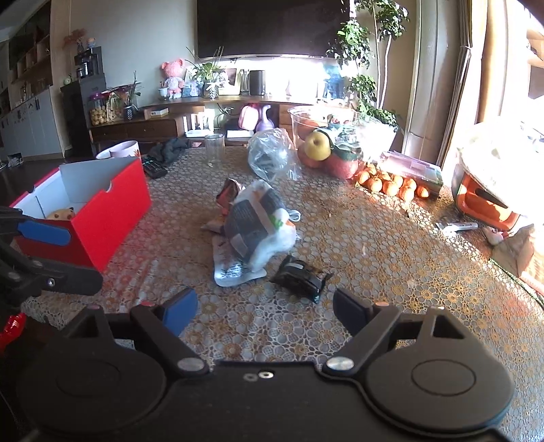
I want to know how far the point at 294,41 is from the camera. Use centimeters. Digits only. 148
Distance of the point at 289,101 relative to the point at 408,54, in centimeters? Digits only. 95
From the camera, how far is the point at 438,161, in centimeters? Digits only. 129
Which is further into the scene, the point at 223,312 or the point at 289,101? point at 289,101
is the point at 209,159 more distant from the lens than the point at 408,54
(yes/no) no
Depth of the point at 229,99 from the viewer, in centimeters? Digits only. 169
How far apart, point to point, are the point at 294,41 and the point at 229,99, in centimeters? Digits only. 68
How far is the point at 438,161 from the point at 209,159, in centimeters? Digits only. 142
